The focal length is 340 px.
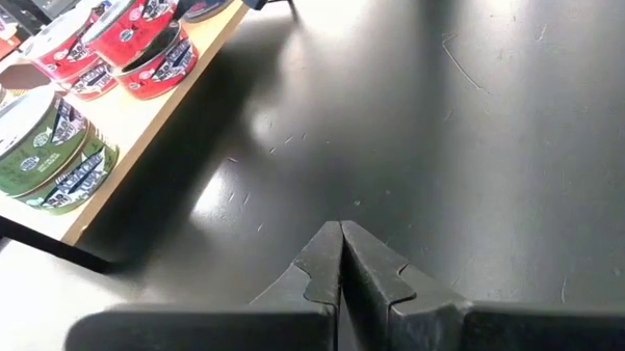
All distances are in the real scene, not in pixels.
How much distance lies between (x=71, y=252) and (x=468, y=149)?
0.995 feet

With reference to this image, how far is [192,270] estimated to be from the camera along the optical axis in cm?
24.6

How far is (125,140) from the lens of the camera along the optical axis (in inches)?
11.94

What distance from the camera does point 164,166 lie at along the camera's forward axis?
1.093 ft

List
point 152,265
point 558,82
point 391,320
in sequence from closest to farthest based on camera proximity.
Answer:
point 391,320
point 558,82
point 152,265

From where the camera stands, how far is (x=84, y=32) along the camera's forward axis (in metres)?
0.34

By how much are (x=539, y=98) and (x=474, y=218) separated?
10.2 cm

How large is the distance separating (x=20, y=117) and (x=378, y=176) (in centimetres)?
26.3

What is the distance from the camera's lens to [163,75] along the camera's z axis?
32.0cm

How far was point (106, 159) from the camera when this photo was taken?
0.904 ft

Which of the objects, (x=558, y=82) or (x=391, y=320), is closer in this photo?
(x=391, y=320)

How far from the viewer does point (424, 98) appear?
0.26 m

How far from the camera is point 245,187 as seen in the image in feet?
0.91

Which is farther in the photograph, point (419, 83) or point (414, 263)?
point (419, 83)

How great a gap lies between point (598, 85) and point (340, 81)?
188 mm

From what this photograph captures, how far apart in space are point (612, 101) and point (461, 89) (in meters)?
0.09

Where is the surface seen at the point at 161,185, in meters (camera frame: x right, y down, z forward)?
(-0.142, 0.009, 0.317)

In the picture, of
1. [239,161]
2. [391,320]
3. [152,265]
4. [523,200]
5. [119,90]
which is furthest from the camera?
[119,90]

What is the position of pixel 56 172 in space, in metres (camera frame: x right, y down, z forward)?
(-0.187, -0.002, 0.244)

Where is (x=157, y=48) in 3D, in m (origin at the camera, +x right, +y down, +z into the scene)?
(-0.141, -0.116, 0.307)

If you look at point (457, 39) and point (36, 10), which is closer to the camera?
point (457, 39)

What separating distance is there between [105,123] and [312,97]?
0.688 feet

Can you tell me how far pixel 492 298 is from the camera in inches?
6.64
